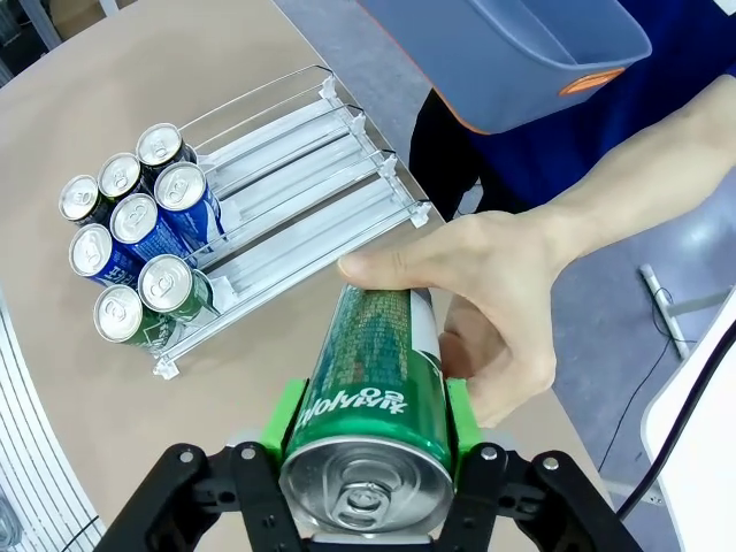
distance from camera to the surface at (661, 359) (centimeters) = 150.3
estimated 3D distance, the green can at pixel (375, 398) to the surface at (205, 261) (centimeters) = 42.3
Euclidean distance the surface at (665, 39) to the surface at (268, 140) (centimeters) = 48.6
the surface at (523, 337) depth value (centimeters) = 17.3
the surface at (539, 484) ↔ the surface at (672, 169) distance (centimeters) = 25.9
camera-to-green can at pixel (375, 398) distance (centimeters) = 10.7
